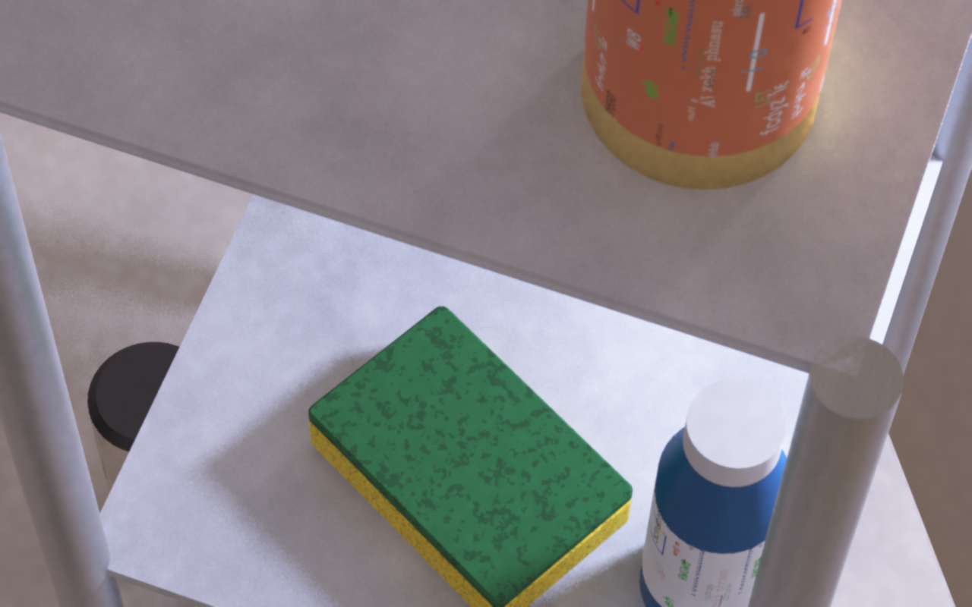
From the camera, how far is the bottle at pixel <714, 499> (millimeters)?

approximately 812 mm

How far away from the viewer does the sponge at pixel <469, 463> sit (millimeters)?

approximately 899 mm

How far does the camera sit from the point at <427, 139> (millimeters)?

approximately 649 mm

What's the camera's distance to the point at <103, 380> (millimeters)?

approximately 1121 mm

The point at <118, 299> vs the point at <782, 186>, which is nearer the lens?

the point at <782, 186>

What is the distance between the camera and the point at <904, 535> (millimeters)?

approximately 1239 mm

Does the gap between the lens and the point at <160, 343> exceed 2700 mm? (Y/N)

N

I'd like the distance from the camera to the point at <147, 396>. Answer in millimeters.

approximately 1117 mm

